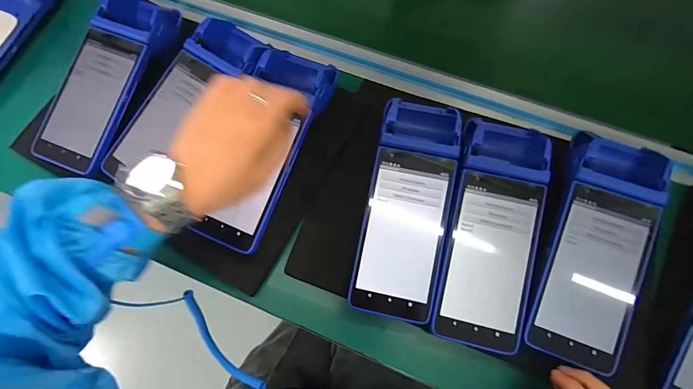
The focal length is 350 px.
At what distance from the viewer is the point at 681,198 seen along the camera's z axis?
0.39m

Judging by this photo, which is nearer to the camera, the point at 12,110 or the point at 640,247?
the point at 640,247

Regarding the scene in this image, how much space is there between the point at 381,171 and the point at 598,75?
0.60 metres

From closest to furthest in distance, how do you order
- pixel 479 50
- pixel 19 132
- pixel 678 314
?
pixel 678 314, pixel 19 132, pixel 479 50

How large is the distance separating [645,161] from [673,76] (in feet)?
1.63

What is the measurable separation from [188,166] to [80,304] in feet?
0.39

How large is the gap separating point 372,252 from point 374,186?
0.213 feet

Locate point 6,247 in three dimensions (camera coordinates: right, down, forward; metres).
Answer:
(-0.216, 0.034, 0.213)

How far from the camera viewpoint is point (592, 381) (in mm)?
285

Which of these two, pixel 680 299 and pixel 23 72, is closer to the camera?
pixel 680 299

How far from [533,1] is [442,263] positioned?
786 millimetres

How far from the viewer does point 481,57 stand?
0.86 m

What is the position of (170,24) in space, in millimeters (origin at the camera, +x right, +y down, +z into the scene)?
(-212, -204, 415)

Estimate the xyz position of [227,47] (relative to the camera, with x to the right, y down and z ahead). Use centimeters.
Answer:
(-14.7, -18.1, 42.8)

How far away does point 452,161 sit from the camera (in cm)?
34.7

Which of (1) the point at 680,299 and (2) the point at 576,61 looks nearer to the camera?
(1) the point at 680,299

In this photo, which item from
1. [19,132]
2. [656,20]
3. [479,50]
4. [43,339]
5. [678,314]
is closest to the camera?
[43,339]

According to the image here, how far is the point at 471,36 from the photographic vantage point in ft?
2.87

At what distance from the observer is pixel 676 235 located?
0.37m

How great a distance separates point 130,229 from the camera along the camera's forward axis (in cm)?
23.9

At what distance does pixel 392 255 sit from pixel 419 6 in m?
0.79

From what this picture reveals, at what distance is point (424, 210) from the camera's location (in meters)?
0.34

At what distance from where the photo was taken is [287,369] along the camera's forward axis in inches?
18.95
